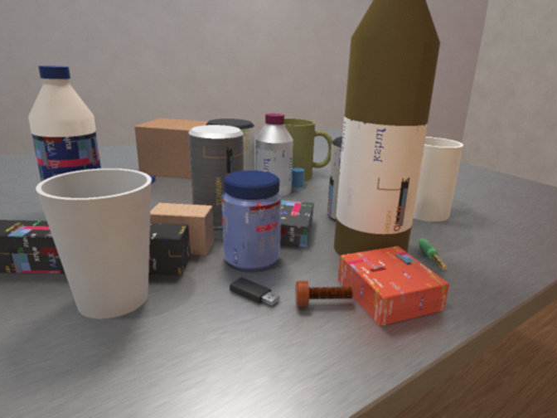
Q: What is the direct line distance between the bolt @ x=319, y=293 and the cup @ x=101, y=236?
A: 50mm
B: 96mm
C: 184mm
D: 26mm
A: C: 184mm
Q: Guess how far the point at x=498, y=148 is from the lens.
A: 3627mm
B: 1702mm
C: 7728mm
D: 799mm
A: B: 1702mm
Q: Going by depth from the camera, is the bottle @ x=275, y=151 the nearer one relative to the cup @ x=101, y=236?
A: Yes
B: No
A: B: No
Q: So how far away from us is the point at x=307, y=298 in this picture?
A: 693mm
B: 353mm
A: B: 353mm
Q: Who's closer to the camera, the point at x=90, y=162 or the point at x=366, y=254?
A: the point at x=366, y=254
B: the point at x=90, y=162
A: A: the point at x=366, y=254
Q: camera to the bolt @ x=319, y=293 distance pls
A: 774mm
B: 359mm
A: B: 359mm
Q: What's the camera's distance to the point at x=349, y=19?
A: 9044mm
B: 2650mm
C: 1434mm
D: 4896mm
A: B: 2650mm
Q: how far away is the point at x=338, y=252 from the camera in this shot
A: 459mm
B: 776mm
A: A: 459mm
